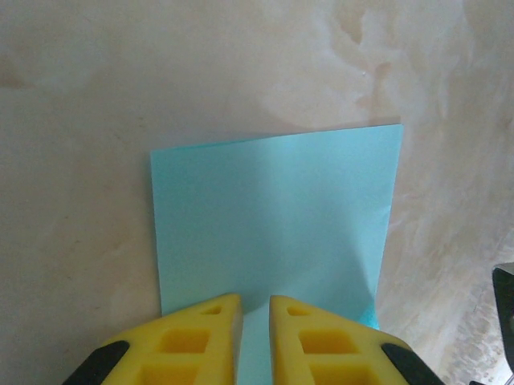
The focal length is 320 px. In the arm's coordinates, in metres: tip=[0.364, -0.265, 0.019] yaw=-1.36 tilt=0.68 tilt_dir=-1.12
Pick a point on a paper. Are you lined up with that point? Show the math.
Paper: pixel (261, 218)
Where the gripper would land if lowered vertically: (248, 305)
Gap right in the picture ~ 0.005 m
Gap up in the picture ~ 0.028 m
Picture right, in the arm's axes = (cos(yaw), sin(yaw)) = (cos(-1.36), sin(-1.36)) = (0.209, -0.978)
Picture up, in the arm's axes = (-sin(yaw), cos(yaw)) = (0.978, 0.209)
Move = gap right * picture right + gap up * picture up = 0.005 * (0.209, -0.978) + 0.028 * (0.978, 0.209) = (0.028, 0.001) m
New position = tip + move = (0.364, -0.265) + (0.028, 0.001) = (0.392, -0.264) m
Distance to move = sqrt(0.028**2 + 0.001**2) = 0.028 m
Lined up (within 0.02 m)? 0.028 >= 0.02, so no
